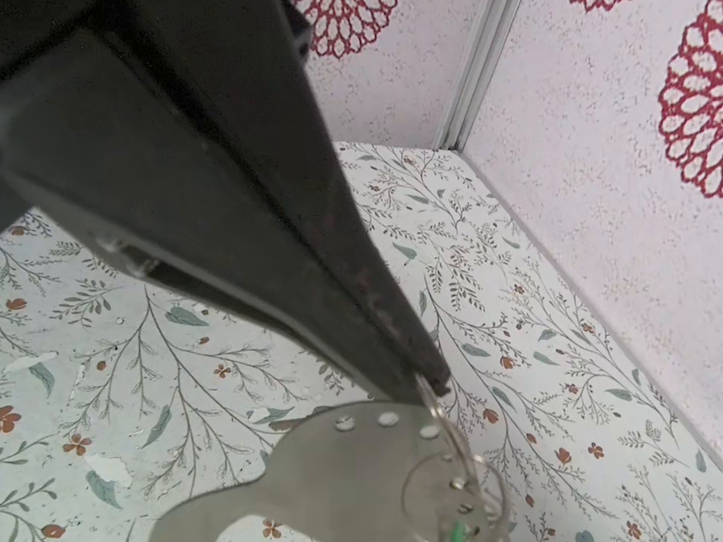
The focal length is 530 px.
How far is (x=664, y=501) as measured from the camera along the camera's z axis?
0.424 m

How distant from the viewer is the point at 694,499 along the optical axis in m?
0.433

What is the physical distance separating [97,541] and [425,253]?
41.1 cm

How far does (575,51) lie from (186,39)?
28.24 inches

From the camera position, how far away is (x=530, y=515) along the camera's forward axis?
38.6 centimetres

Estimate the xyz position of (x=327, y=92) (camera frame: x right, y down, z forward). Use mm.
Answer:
(-40, -230, 786)

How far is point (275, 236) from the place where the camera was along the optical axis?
0.292ft

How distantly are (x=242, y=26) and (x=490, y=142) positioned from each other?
0.801 metres

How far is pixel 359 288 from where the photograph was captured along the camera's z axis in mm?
95

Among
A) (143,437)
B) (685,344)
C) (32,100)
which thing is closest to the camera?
(32,100)

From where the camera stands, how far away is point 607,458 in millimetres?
446

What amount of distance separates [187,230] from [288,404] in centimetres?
35.0

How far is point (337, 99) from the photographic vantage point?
2.613 feet

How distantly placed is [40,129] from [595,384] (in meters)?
0.544

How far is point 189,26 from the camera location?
0.084 m

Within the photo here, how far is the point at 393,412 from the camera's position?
0.107 m

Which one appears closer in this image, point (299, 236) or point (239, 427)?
point (299, 236)

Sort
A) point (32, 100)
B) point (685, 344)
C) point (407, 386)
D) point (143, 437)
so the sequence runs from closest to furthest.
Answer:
point (32, 100), point (407, 386), point (143, 437), point (685, 344)

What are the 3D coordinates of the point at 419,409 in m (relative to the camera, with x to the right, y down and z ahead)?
(0.012, 0.027, 0.104)

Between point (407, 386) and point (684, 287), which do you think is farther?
point (684, 287)

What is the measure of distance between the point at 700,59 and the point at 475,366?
39.4 centimetres

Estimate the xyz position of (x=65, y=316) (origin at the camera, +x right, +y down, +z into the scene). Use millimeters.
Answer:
(-218, 35, 436)

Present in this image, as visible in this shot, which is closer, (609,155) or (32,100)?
(32,100)
